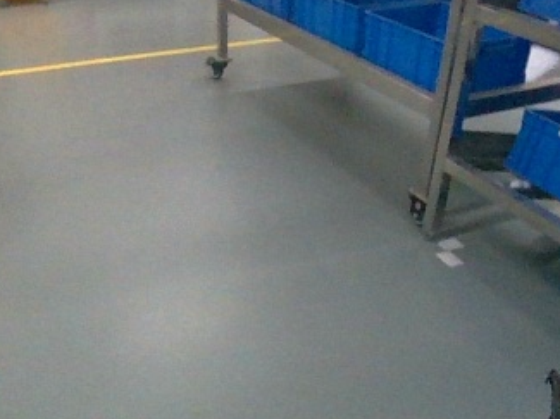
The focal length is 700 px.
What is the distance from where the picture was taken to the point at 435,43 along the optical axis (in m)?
2.004

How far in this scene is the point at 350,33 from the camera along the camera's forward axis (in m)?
2.345

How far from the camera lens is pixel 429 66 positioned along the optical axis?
204.0 cm

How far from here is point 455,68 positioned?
1.860 m

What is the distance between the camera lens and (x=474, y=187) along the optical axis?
6.126 ft

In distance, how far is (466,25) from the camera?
1.787m

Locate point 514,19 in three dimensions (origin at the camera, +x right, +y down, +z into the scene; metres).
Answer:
(0.530, -0.434, 1.652)

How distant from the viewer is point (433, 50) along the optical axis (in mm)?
2017

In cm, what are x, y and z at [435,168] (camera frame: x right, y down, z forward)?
(42.8, -11.5, 199.9)

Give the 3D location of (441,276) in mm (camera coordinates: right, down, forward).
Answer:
(430, 182, 1920)

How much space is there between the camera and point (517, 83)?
215.2cm

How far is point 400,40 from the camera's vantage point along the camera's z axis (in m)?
2.131
